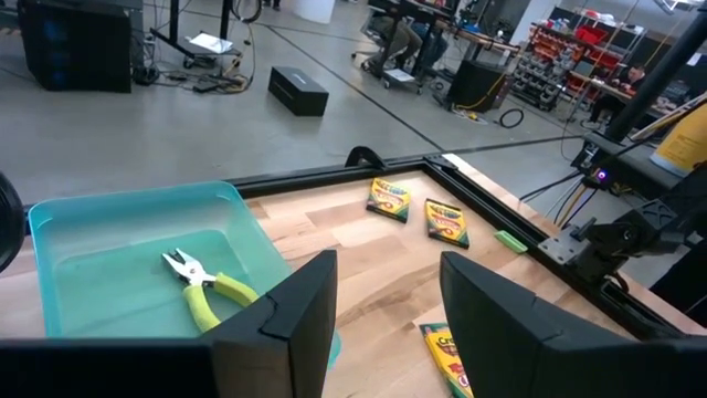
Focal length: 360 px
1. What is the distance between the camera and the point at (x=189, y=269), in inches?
About 14.6 in from the camera.
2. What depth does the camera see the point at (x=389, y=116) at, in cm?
The depth is 354.4 cm.
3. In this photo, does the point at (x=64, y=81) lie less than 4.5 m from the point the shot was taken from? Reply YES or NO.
YES
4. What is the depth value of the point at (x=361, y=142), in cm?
Looks like 287.9 cm.
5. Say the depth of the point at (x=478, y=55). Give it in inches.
Close to 183.5 in.
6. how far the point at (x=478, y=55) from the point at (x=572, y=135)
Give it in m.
About 1.804 m, straight-line.
